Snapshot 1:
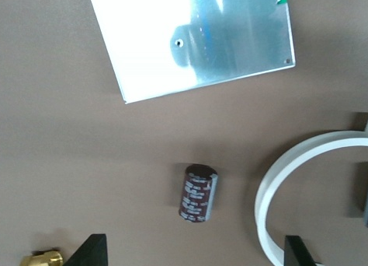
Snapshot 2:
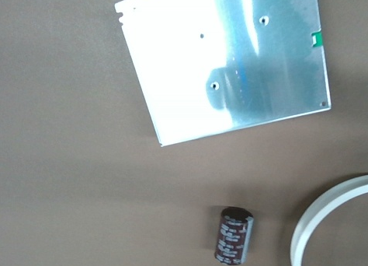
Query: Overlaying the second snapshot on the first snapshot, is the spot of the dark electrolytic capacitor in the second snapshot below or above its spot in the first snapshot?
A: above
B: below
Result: B: below
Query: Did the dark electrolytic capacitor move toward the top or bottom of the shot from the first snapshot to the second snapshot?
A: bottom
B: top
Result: A: bottom
